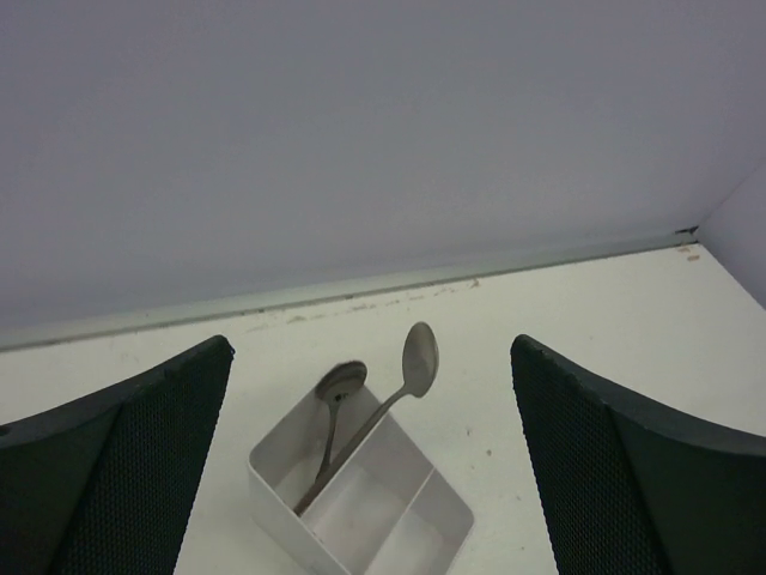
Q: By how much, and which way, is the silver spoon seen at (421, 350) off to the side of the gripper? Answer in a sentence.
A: The sideways correction needed to align the end effector with the silver spoon seen at (421, 350) is 0.030 meters right.
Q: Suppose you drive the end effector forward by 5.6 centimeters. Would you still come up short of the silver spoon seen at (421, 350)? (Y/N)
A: Y
